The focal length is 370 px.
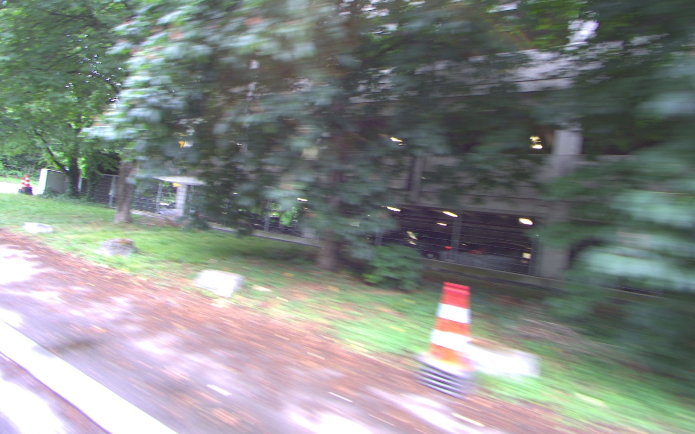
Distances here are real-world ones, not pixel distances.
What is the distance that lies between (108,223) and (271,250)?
6.49 meters

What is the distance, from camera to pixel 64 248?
789 cm

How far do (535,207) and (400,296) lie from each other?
5730mm

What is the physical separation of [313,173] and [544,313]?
4.78m

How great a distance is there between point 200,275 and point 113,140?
2.50 meters

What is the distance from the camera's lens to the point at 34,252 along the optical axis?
746 centimetres

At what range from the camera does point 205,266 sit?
7.39m

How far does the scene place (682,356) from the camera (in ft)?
12.5

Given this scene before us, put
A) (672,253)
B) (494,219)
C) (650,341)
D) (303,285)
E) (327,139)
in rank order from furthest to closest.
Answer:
(494,219)
(303,285)
(327,139)
(650,341)
(672,253)

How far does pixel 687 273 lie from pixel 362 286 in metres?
4.57

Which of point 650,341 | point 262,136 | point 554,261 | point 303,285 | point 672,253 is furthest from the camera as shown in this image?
point 554,261

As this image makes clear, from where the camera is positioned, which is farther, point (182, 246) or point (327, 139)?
point (182, 246)

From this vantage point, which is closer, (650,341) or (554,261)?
(650,341)

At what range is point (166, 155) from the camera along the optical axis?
5.52m

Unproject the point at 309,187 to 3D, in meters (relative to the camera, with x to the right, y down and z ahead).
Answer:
(-0.62, -0.47, 6.18)

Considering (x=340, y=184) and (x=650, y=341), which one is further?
(x=340, y=184)

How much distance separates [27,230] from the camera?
31.5 feet

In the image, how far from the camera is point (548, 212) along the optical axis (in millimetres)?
9881

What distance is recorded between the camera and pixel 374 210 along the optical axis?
6654mm

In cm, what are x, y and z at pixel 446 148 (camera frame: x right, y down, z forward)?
(146, -97, 549)

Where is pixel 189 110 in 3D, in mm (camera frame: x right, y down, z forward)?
(-2357, -1521, 5599)

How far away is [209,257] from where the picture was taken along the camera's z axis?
809cm

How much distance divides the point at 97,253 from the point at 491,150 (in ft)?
24.6
